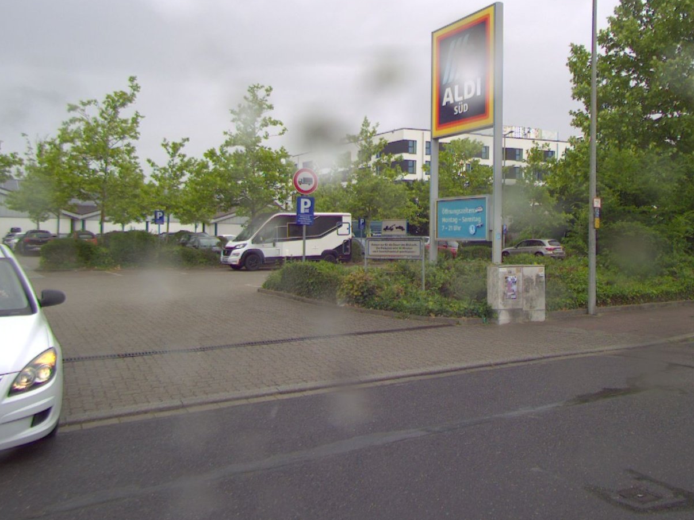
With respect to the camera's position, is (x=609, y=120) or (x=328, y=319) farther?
(x=609, y=120)

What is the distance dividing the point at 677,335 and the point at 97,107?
24770 mm

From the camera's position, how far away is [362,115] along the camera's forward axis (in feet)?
112

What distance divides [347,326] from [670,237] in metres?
10.7

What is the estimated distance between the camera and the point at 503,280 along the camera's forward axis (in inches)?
406

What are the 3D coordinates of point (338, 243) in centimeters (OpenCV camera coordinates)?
(-42, -80, 2836)

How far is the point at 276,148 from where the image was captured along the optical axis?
3014cm

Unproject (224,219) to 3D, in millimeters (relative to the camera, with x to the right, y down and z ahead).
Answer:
(-16580, -5377, 77827)

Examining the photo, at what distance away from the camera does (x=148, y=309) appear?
10577 mm

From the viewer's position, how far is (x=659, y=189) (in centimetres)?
1603

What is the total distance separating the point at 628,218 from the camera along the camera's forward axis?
15220 mm

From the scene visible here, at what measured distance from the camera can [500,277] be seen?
10266 mm

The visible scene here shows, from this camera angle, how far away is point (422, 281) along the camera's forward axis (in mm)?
12508

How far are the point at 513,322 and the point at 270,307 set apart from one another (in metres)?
4.60

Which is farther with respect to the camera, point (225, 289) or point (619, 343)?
point (225, 289)

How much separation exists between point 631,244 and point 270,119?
19.4m

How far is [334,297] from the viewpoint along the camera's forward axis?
1183 cm

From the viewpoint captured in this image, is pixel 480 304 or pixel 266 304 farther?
pixel 266 304

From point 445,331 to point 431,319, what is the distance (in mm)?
808

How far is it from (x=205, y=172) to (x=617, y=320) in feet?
75.7

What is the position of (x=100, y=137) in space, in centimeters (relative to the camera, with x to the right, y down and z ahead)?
(-1100, -527, 2575)

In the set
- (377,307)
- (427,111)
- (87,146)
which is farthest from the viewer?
(87,146)

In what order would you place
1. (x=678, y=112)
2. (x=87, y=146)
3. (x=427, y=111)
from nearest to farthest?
(x=427, y=111)
(x=678, y=112)
(x=87, y=146)
